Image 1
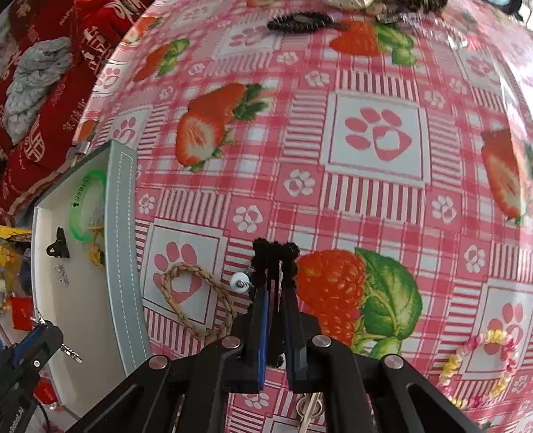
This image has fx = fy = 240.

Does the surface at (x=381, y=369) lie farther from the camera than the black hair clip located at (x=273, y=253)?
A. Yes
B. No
B
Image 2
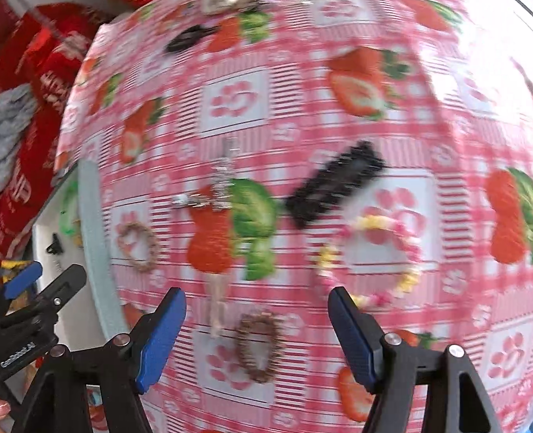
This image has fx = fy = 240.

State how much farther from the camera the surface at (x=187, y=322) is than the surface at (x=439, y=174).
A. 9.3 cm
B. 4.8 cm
B
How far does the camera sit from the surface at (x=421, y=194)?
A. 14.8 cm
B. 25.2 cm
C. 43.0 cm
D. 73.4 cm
A
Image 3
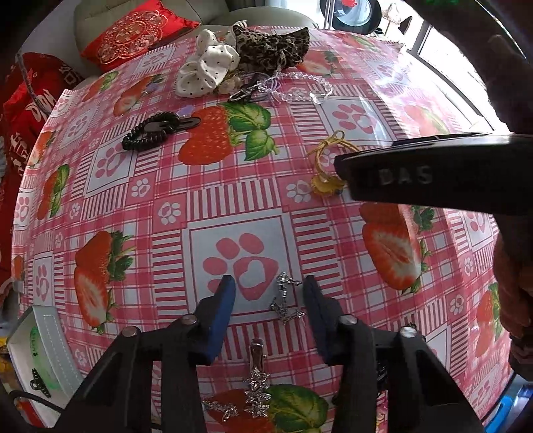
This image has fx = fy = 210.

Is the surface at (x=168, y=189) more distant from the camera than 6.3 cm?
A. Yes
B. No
A
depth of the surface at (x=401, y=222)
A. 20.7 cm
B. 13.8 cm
B
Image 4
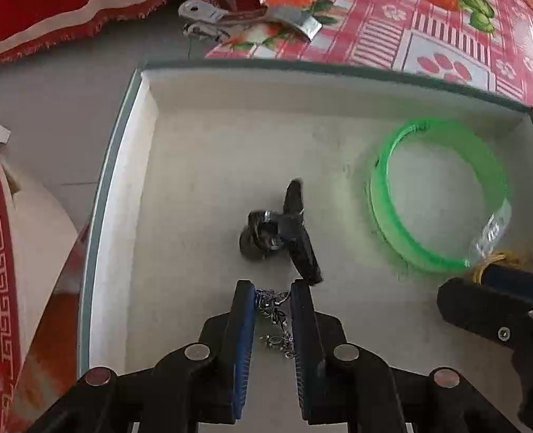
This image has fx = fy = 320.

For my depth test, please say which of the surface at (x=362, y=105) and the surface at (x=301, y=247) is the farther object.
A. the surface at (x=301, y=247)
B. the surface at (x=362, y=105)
B
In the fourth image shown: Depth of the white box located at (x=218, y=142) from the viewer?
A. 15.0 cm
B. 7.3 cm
A
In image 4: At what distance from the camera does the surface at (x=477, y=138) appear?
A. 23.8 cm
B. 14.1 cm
B
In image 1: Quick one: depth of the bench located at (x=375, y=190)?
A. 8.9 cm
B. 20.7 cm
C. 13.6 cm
C
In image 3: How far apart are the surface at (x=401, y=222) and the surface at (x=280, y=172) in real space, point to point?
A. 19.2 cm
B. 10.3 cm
B
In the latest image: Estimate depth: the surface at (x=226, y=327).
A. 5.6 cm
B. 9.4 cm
B
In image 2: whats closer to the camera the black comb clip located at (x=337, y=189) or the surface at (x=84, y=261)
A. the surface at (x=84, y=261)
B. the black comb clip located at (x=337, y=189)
B
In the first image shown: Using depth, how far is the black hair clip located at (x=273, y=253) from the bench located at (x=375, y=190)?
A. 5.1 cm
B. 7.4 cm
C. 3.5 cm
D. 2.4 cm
B
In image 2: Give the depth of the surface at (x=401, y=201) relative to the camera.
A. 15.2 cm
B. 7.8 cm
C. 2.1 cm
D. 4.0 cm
A
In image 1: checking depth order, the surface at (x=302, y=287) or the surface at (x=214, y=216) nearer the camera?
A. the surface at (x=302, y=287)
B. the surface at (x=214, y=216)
A
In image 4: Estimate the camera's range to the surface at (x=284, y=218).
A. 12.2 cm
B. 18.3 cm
A
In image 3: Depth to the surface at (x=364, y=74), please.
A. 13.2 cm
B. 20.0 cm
B
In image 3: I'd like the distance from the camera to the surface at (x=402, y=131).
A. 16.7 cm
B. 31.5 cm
A
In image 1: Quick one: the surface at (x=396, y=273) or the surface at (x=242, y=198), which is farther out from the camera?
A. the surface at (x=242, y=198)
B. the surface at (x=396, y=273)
A
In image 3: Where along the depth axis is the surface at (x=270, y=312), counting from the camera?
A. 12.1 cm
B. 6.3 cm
A
